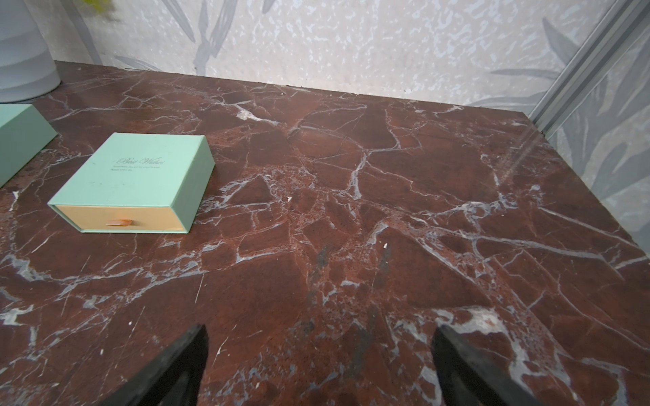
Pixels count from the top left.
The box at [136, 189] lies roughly 18.3 centimeters from the fingertips.
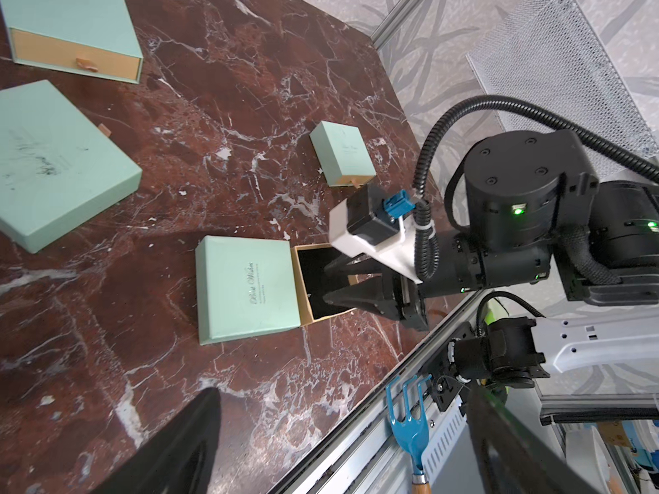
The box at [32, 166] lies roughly 26.8 centimeters from the fingertips.
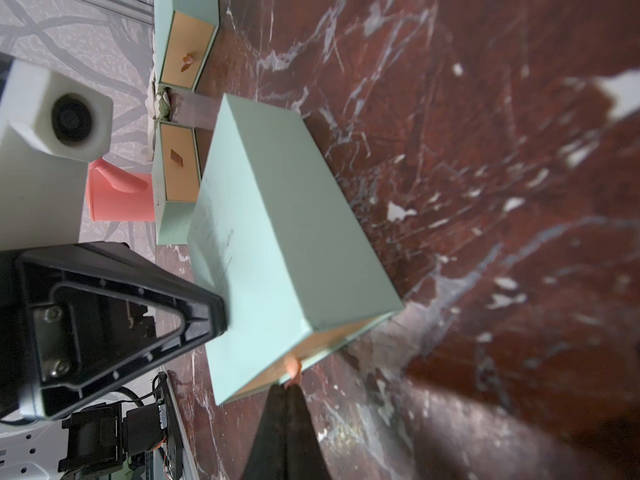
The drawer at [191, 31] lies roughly 25.4 centimeters from the fingertips.
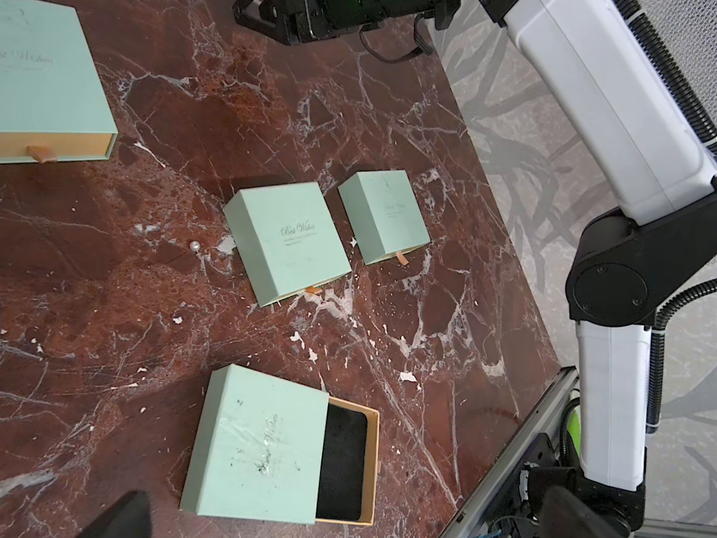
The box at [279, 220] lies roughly 27.9 centimeters from the fingertips.
